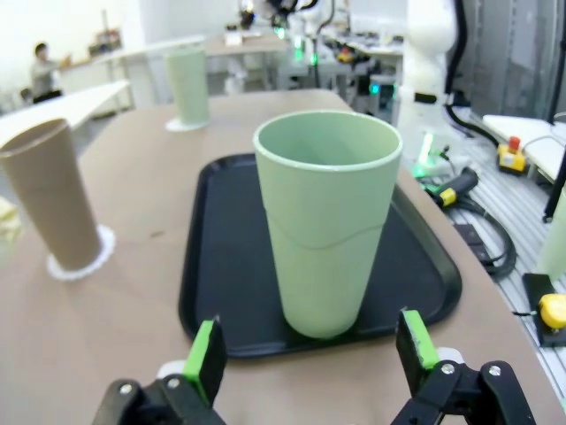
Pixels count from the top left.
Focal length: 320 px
Does the surface at (44, 320) lie farther from the camera than the surface at (47, 405)? Return a boolean.
Answer:
True
At what distance from the camera does the cup at (325, 232) appear in meters?
Answer:
Maybe 0.167 m.
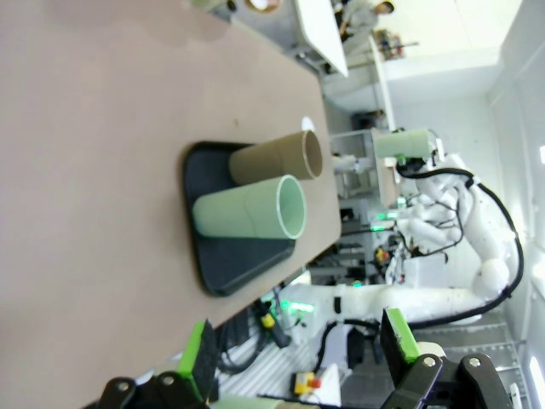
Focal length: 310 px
Does the surface at (433, 42) lie farther from the camera than the cups at (248, 212)? Return a boolean.
Answer:
True
At what distance from the camera does the surface at (256, 359) appear in meters?
Answer:
Maybe 0.833 m.
